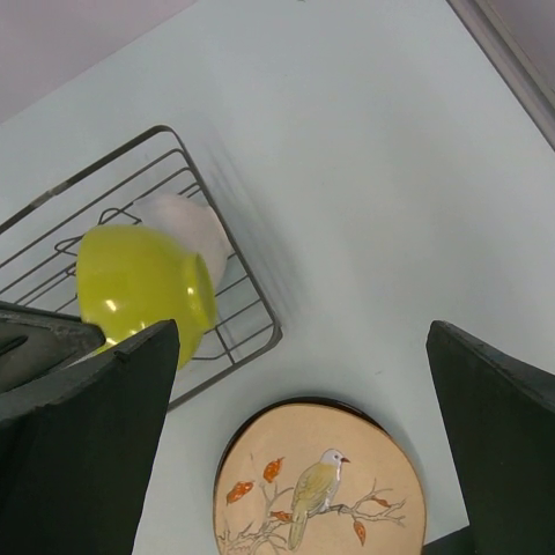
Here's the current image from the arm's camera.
**In this wrist-camera shot, is the green bowl @ (145, 289) to the right or the left of the plate @ (318, 480)?
a: right b: left**
b

**gripper close to the white bowl @ (187, 217): should it move right or left to back off?
a: right b: left**
a

**To head to the white bowl @ (187, 217), should the plate @ (318, 480) move down or up in the image?
a: up b: down**
a

**If the gripper picked up the white bowl @ (187, 217), would it bring it closer to the camera or farther from the camera to place it at the green bowl @ (145, 289)?
a: closer b: farther**
a

**If the robot picked up the green bowl @ (145, 289) and carried it to the plate @ (318, 480), would that object end up farther from the camera or closer to it than where it started?
a: farther b: closer**
a

